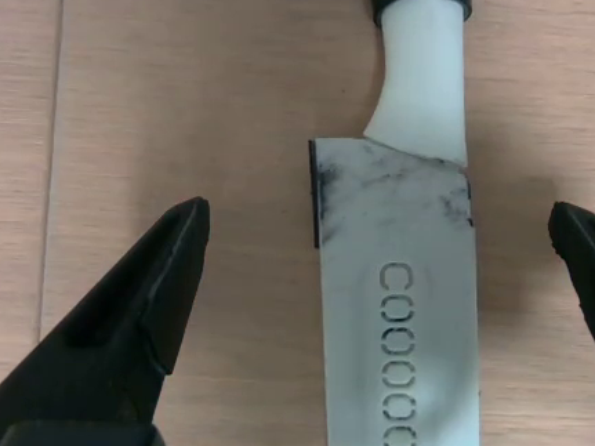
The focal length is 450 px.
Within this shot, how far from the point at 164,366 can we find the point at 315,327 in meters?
0.051

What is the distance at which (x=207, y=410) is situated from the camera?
5.36 inches

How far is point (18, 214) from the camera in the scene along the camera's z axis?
0.146 metres

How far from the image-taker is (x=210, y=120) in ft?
0.474

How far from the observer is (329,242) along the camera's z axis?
0.123 meters

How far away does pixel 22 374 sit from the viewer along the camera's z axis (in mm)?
75

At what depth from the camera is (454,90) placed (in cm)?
12.3

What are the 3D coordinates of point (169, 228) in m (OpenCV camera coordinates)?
(-0.030, 0.001, 0.110)

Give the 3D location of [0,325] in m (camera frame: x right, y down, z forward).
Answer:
(-0.087, 0.030, 0.143)

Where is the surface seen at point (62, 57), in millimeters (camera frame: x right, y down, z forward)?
(-73, -52, 150)

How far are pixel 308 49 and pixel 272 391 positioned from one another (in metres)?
0.107

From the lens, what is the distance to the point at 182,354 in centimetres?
13.8

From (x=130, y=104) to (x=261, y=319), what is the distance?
0.257 feet

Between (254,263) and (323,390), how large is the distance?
4.3 centimetres

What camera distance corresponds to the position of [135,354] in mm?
87

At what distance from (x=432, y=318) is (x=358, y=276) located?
2.3 cm

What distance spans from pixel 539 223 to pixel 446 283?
0.042 m

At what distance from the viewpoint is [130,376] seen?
85 mm
